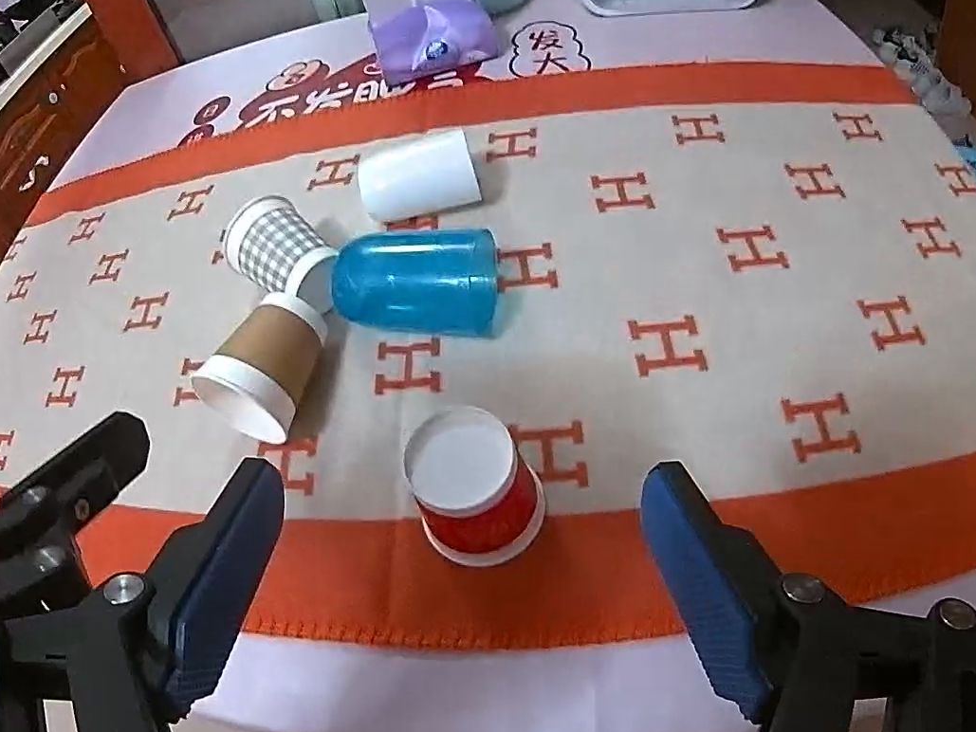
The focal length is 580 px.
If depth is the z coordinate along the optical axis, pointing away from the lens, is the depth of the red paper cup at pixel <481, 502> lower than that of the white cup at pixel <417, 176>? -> Yes
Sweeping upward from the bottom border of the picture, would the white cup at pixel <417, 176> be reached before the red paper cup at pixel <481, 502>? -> No
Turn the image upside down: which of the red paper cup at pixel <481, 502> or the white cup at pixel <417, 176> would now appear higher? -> The red paper cup
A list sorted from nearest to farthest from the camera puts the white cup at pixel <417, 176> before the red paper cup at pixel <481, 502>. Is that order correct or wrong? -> Wrong
